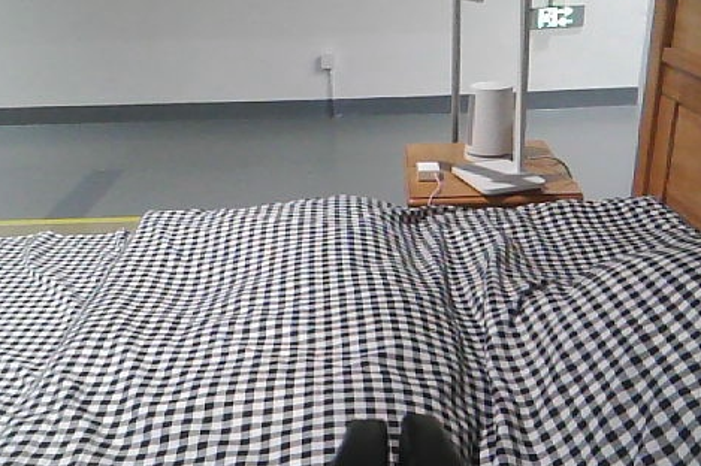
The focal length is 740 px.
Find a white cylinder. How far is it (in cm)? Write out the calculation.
Location: (492, 97)
Edges: (488, 155), (493, 81)
Apparent size = √((493 - 488)² + (155 - 81)²) = 74 px
Real size ≈ 18.4 cm
Depth = focal length × real size / apparent size = 740 × 18.4 / 74 = 184.0 cm
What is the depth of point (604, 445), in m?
0.738
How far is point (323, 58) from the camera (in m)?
4.622
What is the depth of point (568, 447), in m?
0.767
